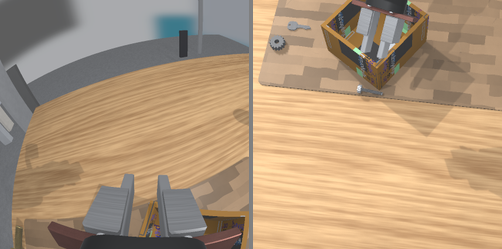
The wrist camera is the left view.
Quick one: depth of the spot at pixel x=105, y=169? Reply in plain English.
Seen from the camera, the spot at pixel x=105, y=169 lies at a depth of 27.5 cm.
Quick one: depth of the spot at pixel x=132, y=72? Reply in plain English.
Seen from the camera, the spot at pixel x=132, y=72 lies at a depth of 52.8 cm.
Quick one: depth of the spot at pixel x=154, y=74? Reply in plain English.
Seen from the camera, the spot at pixel x=154, y=74 lies at a depth of 48.0 cm.
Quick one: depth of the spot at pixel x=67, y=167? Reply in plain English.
Seen from the camera, the spot at pixel x=67, y=167 lies at a depth of 29.9 cm.
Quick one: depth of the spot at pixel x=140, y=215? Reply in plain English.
Seen from the camera, the spot at pixel x=140, y=215 lies at a depth of 19.5 cm.
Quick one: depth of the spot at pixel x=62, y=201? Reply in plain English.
Seen from the camera, the spot at pixel x=62, y=201 lies at a depth of 24.3 cm.
